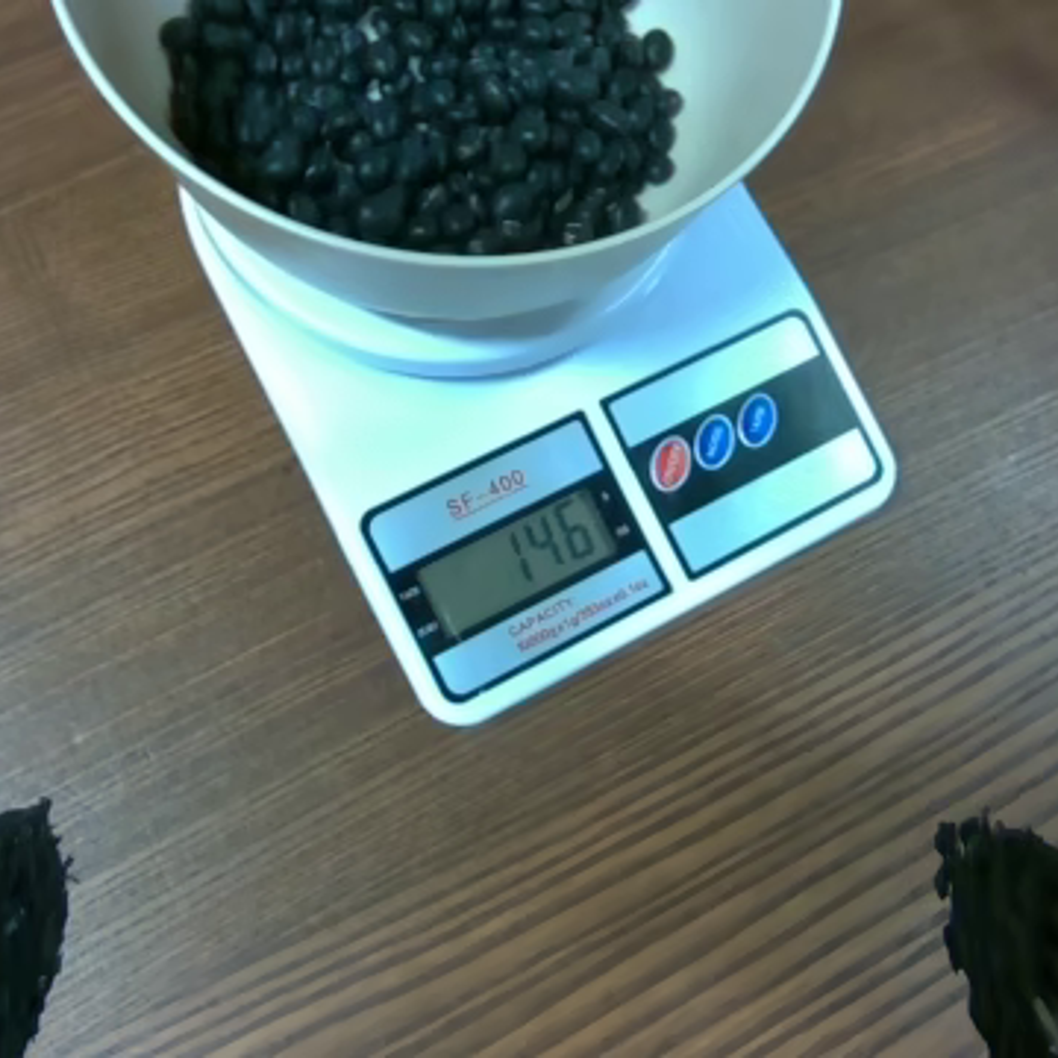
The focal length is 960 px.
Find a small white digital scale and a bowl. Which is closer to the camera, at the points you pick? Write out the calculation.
Small white digital scale: at (562, 498), depth ≈ 25.7 cm
Bowl: at (750, 45), depth ≈ 23.3 cm
Depths: 23.3 < 25.7
Closer: bowl
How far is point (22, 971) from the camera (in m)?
0.088
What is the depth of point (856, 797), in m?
0.269
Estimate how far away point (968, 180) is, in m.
0.318
